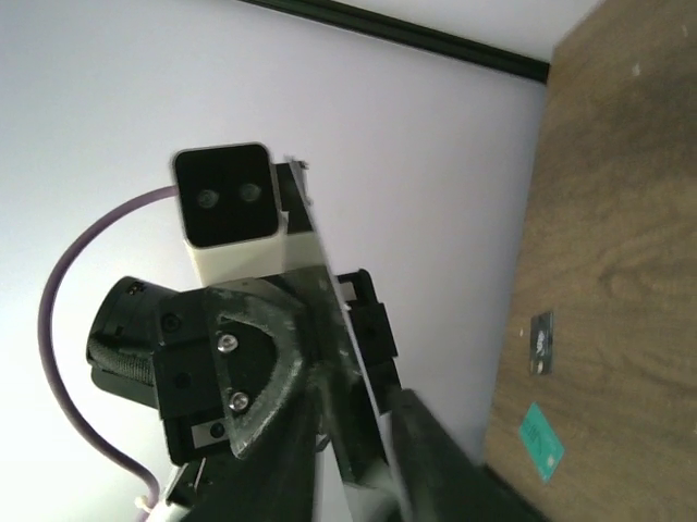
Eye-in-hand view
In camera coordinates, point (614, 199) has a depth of 49.3 cm.
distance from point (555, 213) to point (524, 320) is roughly 16.3 cm
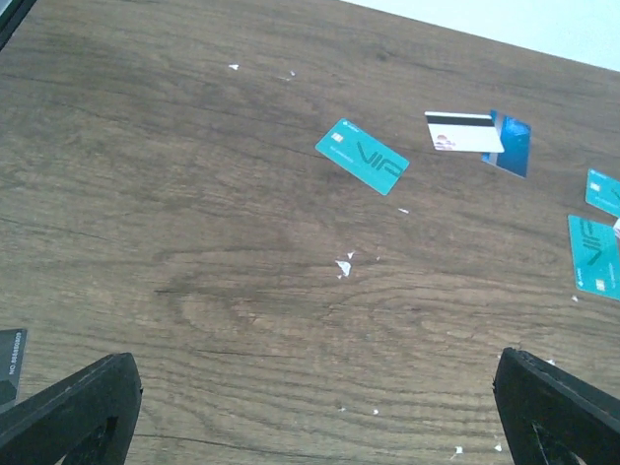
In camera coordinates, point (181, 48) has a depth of 41.5 cm.
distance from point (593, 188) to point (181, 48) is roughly 48.6 cm
